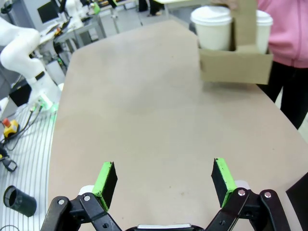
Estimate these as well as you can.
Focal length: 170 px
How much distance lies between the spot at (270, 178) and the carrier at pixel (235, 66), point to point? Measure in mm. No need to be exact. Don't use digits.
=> two hundred fifty-four millimetres
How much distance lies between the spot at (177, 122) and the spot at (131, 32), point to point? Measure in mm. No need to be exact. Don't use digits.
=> six hundred ninety-five millimetres
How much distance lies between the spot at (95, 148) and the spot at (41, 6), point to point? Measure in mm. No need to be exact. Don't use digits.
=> three thousand two hundred seventy-two millimetres
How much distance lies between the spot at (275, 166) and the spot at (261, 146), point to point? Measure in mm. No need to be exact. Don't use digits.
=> fifty-four millimetres
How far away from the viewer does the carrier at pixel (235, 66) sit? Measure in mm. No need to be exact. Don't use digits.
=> three hundred sixty millimetres
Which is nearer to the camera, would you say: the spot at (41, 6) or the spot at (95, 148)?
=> the spot at (95, 148)
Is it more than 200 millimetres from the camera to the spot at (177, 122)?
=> yes
